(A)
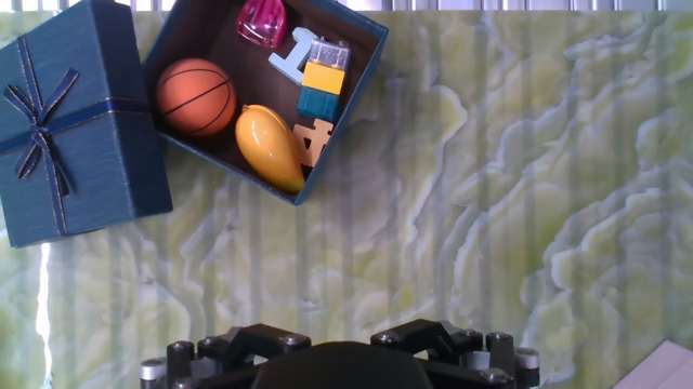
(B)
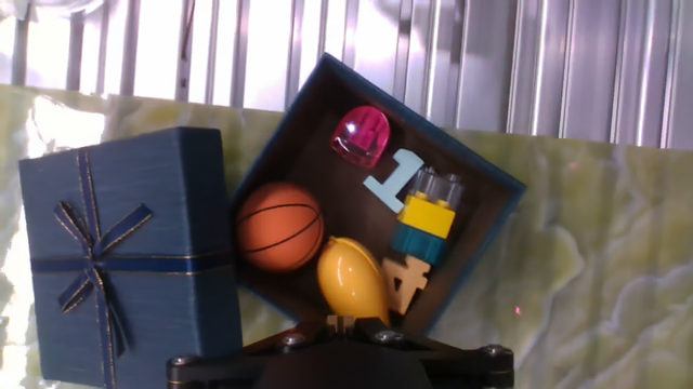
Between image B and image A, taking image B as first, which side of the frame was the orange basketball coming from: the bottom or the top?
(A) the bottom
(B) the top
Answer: A
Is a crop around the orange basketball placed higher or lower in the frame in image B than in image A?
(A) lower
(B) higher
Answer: A
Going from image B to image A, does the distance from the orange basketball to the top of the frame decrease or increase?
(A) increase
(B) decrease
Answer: B
